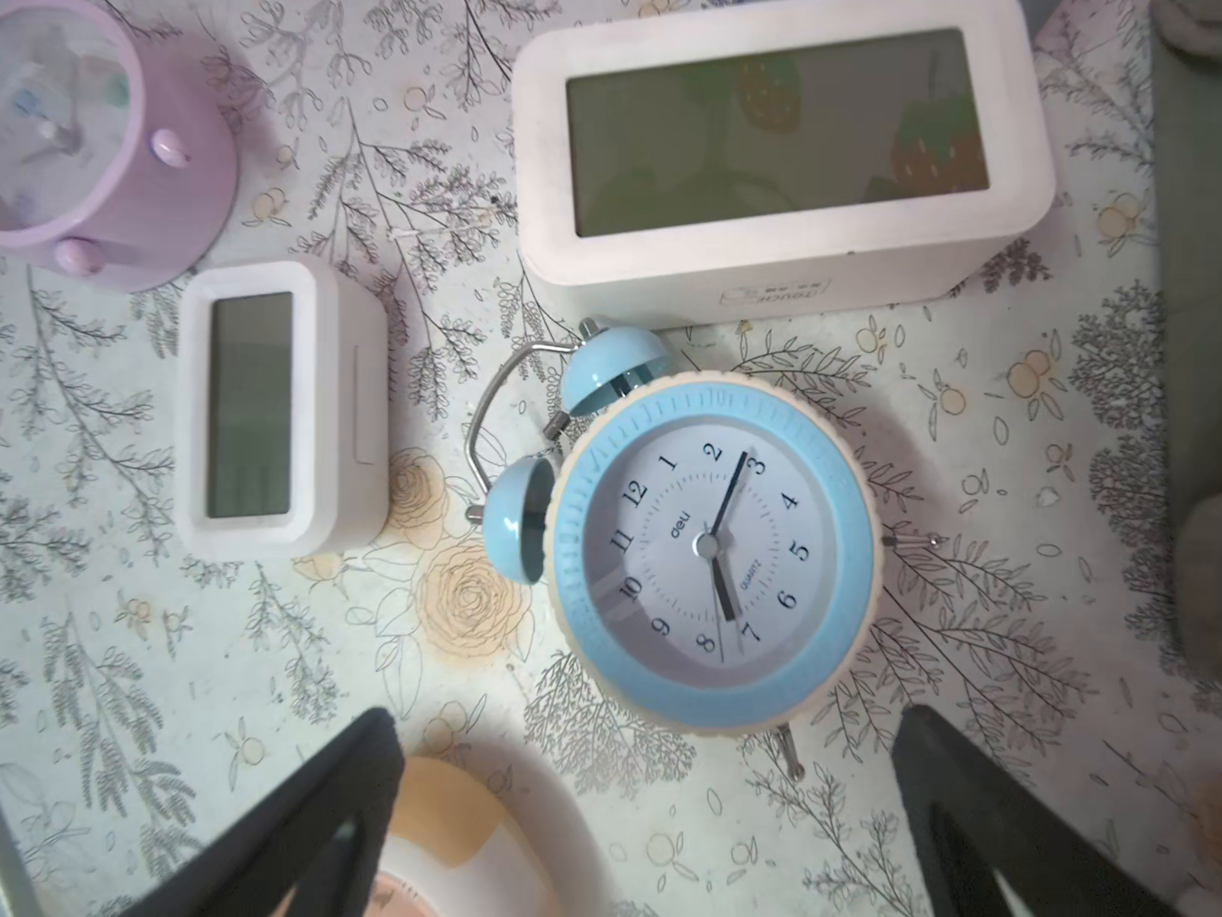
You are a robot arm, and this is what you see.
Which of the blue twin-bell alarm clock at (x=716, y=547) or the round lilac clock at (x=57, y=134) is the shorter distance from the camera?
the blue twin-bell alarm clock
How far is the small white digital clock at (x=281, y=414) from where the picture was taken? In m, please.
approximately 0.157 m
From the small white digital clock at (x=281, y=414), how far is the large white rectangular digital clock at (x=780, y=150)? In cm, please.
approximately 16.2 cm
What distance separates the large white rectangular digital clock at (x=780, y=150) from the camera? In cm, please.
approximately 13.8 cm
